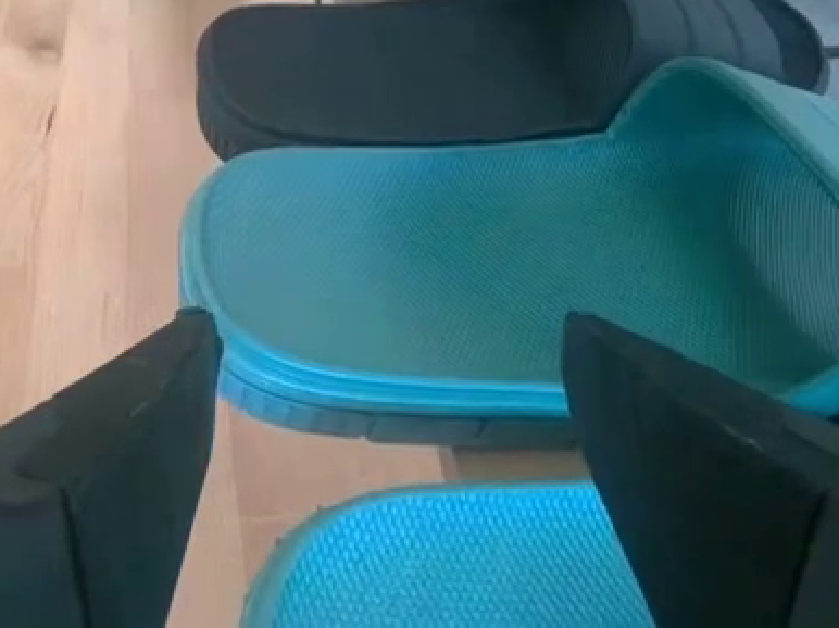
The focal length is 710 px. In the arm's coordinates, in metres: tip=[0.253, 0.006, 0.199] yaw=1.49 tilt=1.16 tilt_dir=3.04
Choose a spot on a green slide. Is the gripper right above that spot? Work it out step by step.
Green slide: at (511, 281)
Going straight down, the gripper lands at: (376, 487)
Gap right in the picture ~ 0.036 m
Gap up in the picture ~ 0.054 m
Picture right, in the arm's axes = (cos(yaw), sin(yaw)) = (cos(1.49), sin(1.49)) = (0.081, 0.997)
Picture up, in the arm's axes = (-sin(yaw), cos(yaw)) = (-0.997, 0.081)
Move = gap right * picture right + gap up * picture up = 0.036 * (0.081, 0.997) + 0.054 * (-0.997, 0.081) = (-0.051, 0.040) m
New position = tip + move = (0.253, 0.006) + (-0.051, 0.040) = (0.202, 0.046) m
Length of the move = sqrt((-0.051)**2 + 0.040**2) = 0.065 m
Lined up (within 0.02 m)? 0.065 >= 0.02, so no
